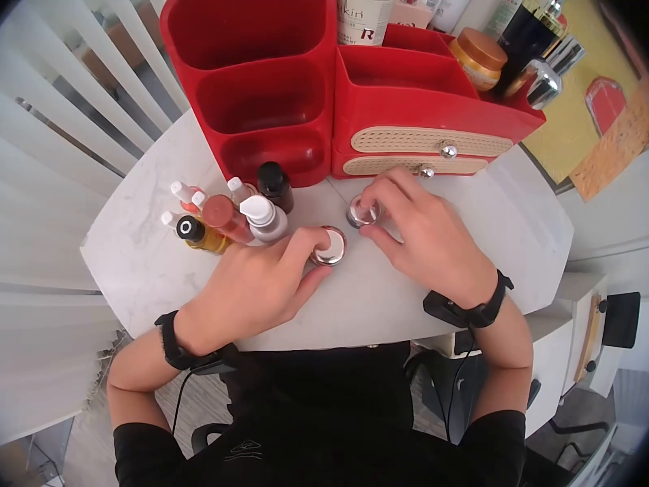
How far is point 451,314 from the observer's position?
0.255 meters

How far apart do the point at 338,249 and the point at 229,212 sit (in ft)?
0.389

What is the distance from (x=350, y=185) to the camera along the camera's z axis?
0.309m

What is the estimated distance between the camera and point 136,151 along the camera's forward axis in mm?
514

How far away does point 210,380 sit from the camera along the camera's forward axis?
953mm

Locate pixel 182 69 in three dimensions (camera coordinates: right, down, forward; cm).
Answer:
(-10.8, -13.8, 13.5)

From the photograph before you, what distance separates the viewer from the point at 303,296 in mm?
243

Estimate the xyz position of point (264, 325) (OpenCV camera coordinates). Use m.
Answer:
(-0.055, 0.076, 0.217)

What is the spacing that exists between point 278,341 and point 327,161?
8.83 inches

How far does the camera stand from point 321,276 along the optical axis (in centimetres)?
25.8

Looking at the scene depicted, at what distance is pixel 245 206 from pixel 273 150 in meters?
0.126

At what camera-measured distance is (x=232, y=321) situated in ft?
0.676

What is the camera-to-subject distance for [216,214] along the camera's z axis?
20.4cm

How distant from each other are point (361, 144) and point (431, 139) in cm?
7.0

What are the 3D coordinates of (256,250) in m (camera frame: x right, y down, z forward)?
(-0.060, 0.006, 0.216)

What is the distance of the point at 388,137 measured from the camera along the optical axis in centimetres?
20.7

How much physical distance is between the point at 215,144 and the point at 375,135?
15.5 centimetres
